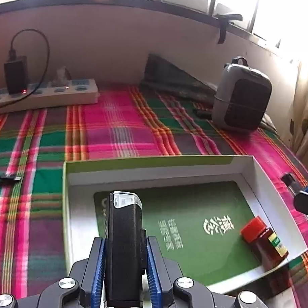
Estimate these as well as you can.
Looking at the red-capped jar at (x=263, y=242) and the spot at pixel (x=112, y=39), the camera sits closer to the red-capped jar at (x=263, y=242).
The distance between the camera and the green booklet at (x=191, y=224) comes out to 8.0 inches.
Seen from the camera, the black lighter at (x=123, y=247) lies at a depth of 3.9 inches.
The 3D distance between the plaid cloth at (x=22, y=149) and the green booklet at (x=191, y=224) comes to 9.1 inches.
